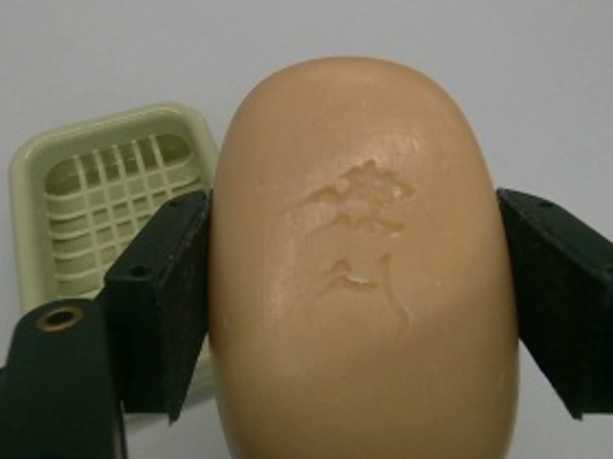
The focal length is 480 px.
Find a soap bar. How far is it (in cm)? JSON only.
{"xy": [365, 339], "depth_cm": 7.3}
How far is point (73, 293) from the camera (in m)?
0.186
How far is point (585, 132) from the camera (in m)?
0.267
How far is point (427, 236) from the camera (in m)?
0.079
